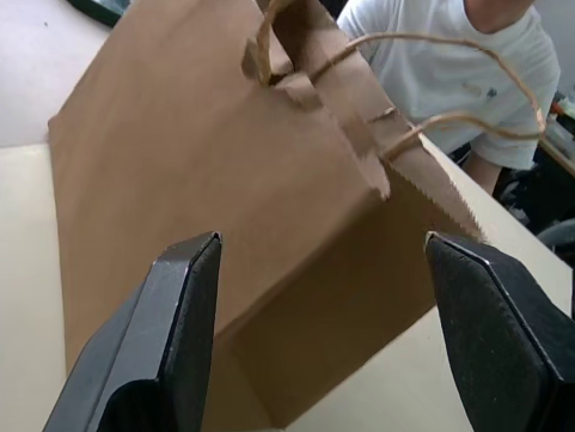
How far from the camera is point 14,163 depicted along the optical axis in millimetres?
250

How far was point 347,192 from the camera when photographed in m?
0.121

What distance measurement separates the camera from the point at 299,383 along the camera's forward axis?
208 mm

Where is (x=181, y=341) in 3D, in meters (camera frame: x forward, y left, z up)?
(0.066, 0.015, -0.018)

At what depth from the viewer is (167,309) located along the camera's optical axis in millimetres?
68

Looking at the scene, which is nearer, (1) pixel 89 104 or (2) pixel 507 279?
(2) pixel 507 279

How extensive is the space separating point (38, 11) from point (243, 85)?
289 mm

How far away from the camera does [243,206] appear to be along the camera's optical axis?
0.144 meters

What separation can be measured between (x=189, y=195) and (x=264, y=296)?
0.052 meters

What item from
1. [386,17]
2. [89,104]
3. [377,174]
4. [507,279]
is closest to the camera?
[507,279]

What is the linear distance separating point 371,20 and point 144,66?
78.0 centimetres

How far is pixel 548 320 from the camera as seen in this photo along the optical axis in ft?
0.222

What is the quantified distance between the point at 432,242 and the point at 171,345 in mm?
62

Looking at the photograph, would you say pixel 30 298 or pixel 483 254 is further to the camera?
pixel 30 298

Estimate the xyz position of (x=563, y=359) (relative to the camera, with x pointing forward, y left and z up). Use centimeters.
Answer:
(6.1, -3.7, -1.9)

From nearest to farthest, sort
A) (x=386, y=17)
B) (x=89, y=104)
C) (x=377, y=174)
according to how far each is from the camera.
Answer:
(x=377, y=174), (x=89, y=104), (x=386, y=17)

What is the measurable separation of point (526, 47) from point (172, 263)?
936mm

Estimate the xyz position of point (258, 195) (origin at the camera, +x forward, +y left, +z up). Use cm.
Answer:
(14.1, 0.9, 0.6)

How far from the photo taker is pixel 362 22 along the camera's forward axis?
899 millimetres

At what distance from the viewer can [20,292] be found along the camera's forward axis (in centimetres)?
20.6

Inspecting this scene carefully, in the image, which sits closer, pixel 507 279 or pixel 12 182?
pixel 507 279

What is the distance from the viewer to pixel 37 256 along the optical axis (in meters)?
0.222

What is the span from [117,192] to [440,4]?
0.837 meters
